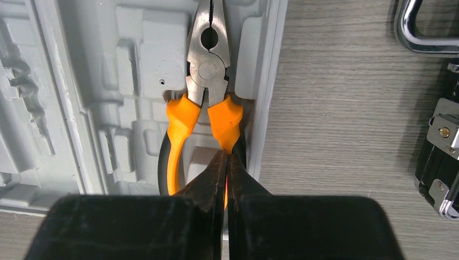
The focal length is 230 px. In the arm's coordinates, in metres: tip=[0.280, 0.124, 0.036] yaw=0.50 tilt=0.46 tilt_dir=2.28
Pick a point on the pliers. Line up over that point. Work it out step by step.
Pliers: pixel (208, 71)
Where the gripper would land: (230, 138)
Gap right in the image ≈ -0.010 m
Gap up in the image ≈ 0.053 m
Image right, in the arm's axes = (cos(yaw), sin(yaw)) = (cos(0.50), sin(0.50)) = (0.878, 0.479)
Image up, in the arm's axes = (-sin(yaw), cos(yaw)) = (-0.479, 0.878)
Move = gap right × image right + gap up × image up = -0.010 × (0.878, 0.479) + 0.053 × (-0.479, 0.878) = (-0.034, 0.042) m
Goal = tip + move = (0.280, 0.124) + (-0.034, 0.042) = (0.246, 0.166) m
Distance to move = √((-0.034)² + 0.042²) = 0.054 m
Lined up already (within 0.02 m)? 0.054 ≥ 0.02, so no
